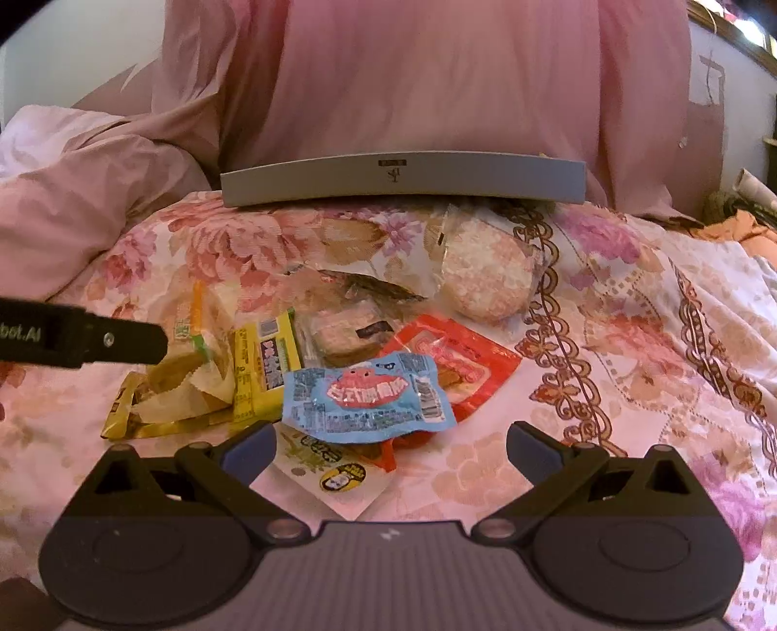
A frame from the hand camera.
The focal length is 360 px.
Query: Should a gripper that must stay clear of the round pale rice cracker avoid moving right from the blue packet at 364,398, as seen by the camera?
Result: yes
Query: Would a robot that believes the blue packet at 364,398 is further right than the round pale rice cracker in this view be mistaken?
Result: yes
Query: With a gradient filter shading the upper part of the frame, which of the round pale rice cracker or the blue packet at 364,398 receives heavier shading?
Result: the round pale rice cracker
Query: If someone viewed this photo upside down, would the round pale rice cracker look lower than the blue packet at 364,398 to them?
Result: yes
